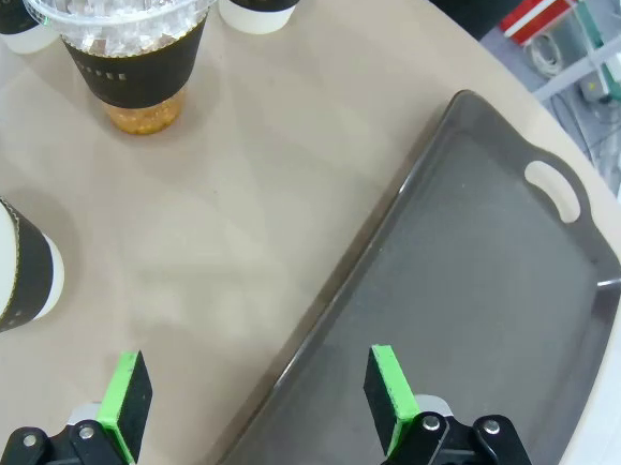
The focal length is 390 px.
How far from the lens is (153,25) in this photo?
0.118m

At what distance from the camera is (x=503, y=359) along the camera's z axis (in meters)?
0.292

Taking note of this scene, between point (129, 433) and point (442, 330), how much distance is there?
23.6 centimetres

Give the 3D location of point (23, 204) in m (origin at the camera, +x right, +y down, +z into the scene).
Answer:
(-0.193, -0.020, 0.212)

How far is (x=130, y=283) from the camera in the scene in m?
0.226

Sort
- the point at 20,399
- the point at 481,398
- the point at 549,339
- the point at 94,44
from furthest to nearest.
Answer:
the point at 549,339, the point at 481,398, the point at 20,399, the point at 94,44

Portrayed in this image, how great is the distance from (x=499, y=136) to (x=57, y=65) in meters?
0.370

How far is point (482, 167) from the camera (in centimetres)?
31.5

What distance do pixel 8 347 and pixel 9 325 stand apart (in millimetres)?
79

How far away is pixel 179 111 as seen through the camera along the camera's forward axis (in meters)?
0.250

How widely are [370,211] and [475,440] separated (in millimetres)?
204

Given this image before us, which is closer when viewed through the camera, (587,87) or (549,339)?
(549,339)

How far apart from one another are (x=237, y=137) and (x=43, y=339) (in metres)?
0.191

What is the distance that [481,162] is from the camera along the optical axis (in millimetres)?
316

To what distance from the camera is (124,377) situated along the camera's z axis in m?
0.115

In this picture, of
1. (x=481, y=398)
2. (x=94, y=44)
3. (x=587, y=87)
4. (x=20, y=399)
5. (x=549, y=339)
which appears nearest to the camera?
(x=94, y=44)

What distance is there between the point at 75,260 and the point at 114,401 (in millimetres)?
150

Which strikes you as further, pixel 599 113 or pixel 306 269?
pixel 599 113

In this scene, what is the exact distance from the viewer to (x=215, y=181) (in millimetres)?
253

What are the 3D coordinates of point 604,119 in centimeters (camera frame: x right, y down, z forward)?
(192.5, -74.4, 195.2)

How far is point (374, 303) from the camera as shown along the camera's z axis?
266mm

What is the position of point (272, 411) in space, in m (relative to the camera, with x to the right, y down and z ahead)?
(-0.024, 0.117, 0.234)
